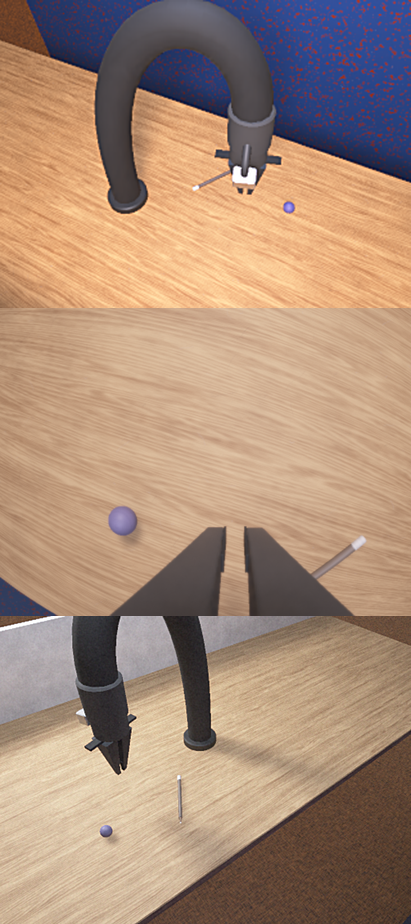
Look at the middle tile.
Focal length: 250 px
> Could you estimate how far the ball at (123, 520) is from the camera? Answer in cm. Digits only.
19.4
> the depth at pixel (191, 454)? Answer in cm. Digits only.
20.3
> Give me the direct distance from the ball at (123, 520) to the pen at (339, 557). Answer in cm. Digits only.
19.1
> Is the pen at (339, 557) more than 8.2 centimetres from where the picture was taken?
yes
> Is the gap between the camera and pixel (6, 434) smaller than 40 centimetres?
yes
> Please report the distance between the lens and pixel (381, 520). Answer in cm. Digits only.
19.3
